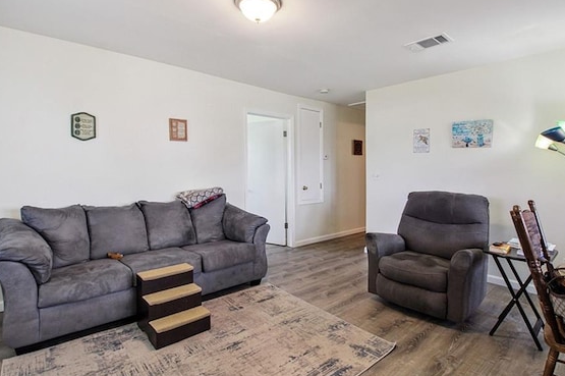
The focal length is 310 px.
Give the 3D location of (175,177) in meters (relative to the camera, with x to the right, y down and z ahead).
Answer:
(-1.31, -0.12, 3.80)

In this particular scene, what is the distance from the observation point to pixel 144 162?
3548 mm

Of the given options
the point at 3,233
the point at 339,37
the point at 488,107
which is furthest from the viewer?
the point at 488,107

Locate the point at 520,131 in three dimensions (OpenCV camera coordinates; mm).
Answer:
(2580, -603, 3302)

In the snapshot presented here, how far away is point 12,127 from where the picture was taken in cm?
281

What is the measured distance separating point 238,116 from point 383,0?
2.56m

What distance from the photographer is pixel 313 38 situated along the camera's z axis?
2.89 m

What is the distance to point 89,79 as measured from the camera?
10.4 ft

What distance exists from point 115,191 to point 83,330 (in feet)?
4.78

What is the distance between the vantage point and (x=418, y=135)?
13.8 ft

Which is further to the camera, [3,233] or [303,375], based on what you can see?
[3,233]

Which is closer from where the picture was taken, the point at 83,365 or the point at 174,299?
the point at 83,365

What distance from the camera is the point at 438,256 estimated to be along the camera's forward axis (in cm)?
290

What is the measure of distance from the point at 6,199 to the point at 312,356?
9.66 ft

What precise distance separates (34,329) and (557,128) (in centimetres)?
432

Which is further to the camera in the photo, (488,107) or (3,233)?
(488,107)

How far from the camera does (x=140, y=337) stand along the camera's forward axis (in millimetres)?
2342

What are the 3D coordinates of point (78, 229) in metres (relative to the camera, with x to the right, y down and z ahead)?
(-1.84, 0.38, 2.80)

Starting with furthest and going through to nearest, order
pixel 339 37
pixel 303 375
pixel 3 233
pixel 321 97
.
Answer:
pixel 321 97
pixel 339 37
pixel 3 233
pixel 303 375

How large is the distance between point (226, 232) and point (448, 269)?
92.4 inches

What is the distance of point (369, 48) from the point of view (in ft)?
10.2

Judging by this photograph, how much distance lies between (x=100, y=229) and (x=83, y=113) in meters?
1.19

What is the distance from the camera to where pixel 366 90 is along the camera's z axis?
15.5ft
